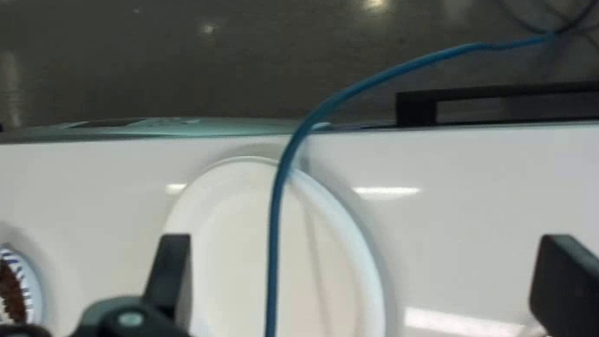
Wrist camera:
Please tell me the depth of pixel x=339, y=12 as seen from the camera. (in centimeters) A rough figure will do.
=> Depth: 148 centimeters.
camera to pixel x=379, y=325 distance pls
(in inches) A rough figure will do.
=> Roughly 18 inches from the viewpoint.
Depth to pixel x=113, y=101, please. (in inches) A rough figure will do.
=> About 78 inches from the camera.
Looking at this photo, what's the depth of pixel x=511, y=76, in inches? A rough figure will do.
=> 50 inches, roughly.
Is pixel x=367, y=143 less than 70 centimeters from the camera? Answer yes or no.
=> Yes
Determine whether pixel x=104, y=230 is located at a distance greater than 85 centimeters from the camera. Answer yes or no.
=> No
